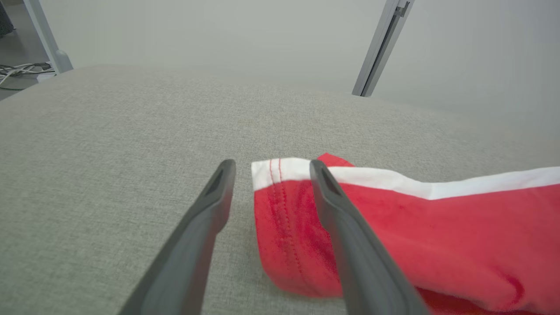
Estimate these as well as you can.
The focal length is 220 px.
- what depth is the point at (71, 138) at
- Depth: 210 mm.
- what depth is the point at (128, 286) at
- Depth: 129 mm.
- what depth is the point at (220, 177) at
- Depth: 93 mm.
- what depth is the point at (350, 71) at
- Depth: 625 mm.
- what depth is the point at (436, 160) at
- Depth: 248 mm.
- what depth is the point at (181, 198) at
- Depth: 174 mm.
